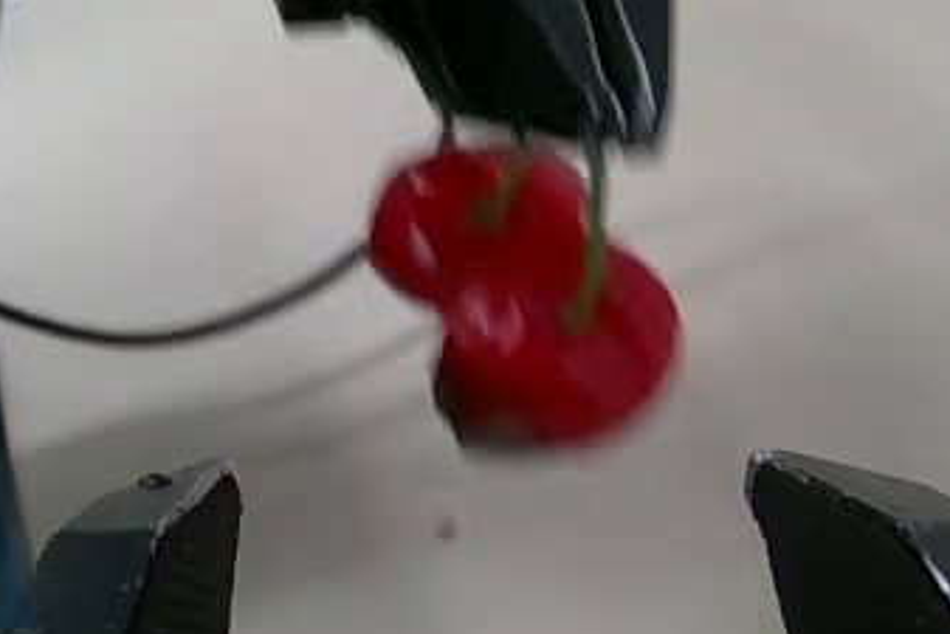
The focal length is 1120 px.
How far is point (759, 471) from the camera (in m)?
0.115
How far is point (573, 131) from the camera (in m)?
0.093
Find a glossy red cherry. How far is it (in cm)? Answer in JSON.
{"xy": [531, 376], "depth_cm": 12.5}
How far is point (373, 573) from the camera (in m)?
0.314
